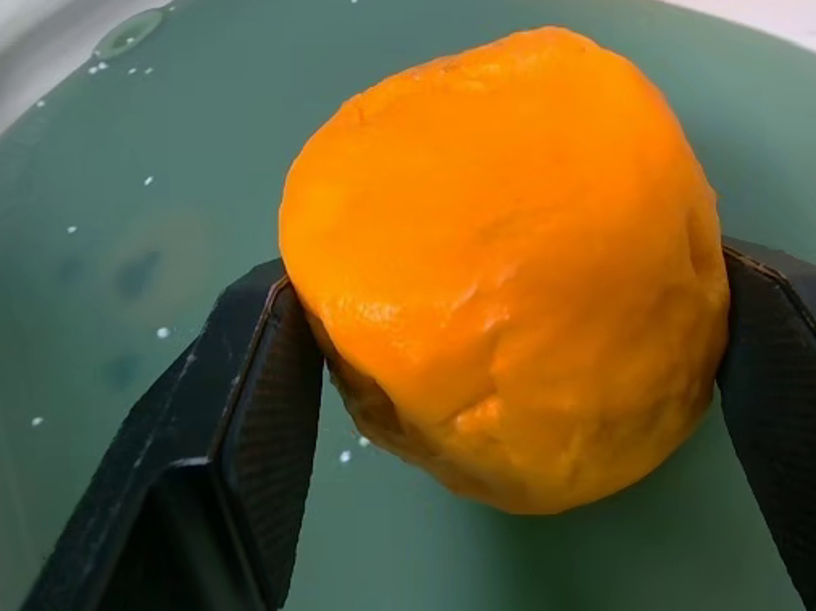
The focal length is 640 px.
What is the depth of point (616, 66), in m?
0.083
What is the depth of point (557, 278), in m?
0.069
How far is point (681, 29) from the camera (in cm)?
16.9
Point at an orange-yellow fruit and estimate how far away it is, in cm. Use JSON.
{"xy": [499, 224], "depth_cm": 7.0}
